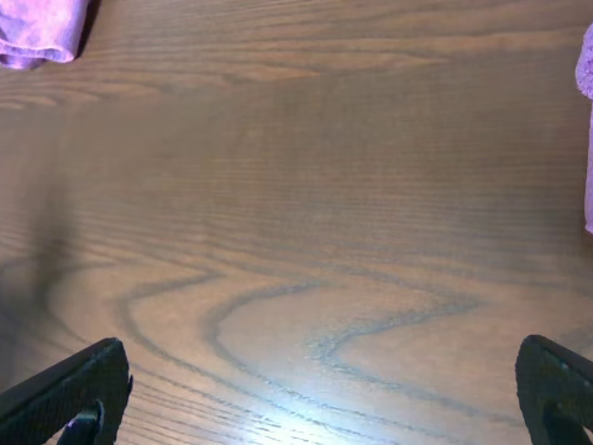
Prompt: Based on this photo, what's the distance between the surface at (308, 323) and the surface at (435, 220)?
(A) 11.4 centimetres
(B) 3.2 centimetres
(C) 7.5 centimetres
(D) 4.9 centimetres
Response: A

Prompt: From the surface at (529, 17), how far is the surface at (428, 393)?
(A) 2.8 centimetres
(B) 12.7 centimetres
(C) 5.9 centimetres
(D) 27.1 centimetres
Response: D

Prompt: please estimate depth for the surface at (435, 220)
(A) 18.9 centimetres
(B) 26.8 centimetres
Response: B

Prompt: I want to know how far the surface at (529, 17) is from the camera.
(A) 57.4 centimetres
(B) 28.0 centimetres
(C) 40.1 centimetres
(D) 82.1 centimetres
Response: B

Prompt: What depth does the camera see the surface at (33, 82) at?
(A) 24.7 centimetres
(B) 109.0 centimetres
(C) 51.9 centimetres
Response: C

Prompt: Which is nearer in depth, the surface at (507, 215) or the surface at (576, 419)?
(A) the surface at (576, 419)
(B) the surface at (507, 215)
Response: A

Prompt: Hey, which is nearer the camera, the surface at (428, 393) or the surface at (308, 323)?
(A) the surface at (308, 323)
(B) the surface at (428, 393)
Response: B

